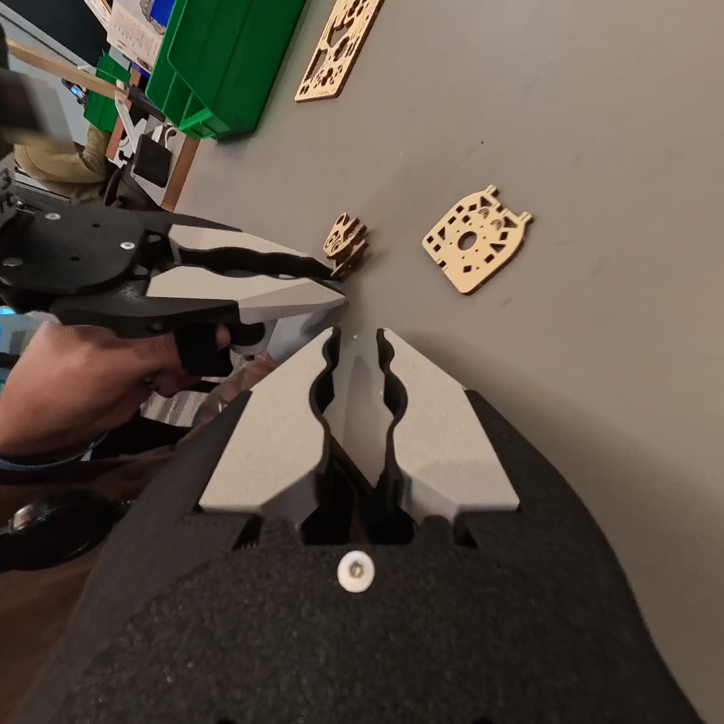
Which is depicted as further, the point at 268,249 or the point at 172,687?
the point at 268,249

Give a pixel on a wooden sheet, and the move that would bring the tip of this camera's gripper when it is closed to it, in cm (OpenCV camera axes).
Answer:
[337, 47], offset (-2.1, -27.3, 12.6)

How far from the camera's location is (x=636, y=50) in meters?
0.12

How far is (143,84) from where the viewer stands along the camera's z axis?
1397 millimetres

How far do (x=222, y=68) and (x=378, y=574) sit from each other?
499 mm

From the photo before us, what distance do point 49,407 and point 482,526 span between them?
0.23 metres

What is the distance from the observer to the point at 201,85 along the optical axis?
1.113ft

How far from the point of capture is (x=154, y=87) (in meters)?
0.46

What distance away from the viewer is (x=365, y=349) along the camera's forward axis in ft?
0.59

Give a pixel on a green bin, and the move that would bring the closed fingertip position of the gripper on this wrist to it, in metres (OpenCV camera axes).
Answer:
(219,66), offset (-0.160, -0.318, 0.190)

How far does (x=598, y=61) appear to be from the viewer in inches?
4.89

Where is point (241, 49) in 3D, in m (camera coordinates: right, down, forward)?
(-0.138, -0.360, 0.350)

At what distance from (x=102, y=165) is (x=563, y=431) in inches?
88.07

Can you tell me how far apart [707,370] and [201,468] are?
0.14m

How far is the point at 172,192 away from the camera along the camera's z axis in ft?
2.12

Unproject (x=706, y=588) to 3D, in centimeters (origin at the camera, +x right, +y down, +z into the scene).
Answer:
(8.8, 5.8, 7.8)

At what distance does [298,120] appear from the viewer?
31.3 cm

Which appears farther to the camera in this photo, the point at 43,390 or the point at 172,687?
the point at 43,390

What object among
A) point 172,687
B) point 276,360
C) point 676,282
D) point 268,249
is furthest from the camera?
point 276,360
